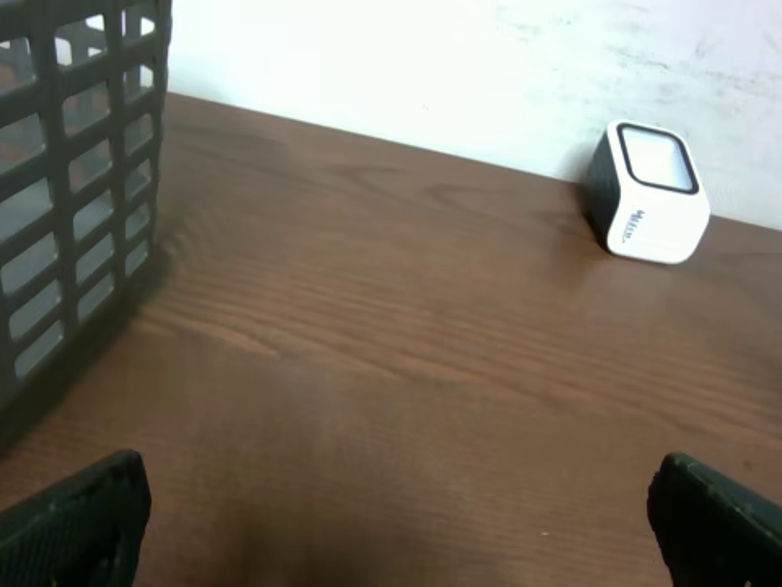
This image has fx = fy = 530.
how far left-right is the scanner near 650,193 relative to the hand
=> 21.7 cm right
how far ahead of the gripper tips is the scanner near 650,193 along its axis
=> 37.2 cm
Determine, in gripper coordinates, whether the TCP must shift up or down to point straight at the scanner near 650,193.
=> down
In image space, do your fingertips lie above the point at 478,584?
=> yes
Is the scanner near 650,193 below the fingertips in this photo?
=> no
